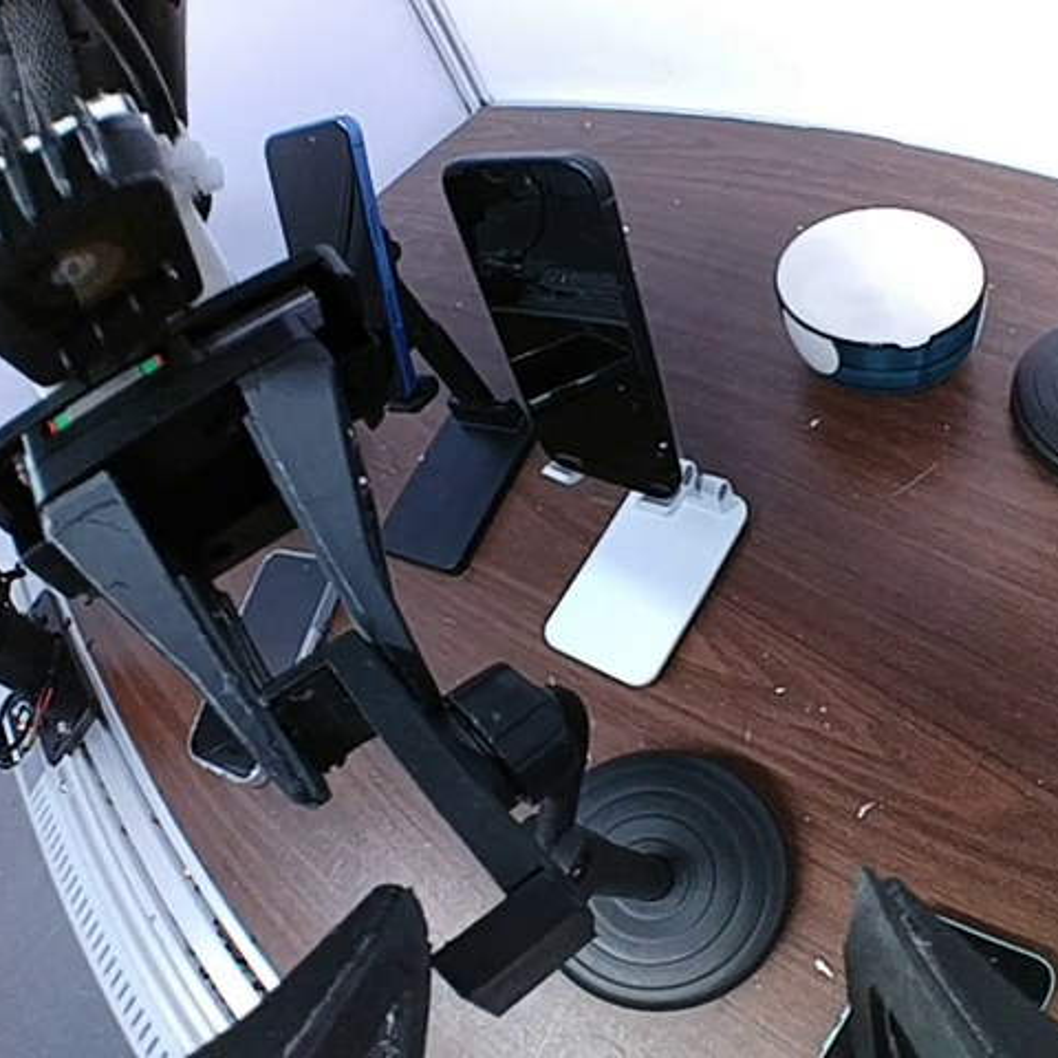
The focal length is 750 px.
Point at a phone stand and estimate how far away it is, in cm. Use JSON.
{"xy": [622, 618], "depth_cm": 36.5}
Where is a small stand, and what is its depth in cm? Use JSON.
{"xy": [441, 516], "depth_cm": 43.7}
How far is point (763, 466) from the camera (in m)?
0.394
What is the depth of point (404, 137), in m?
0.802
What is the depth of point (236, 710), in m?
0.125
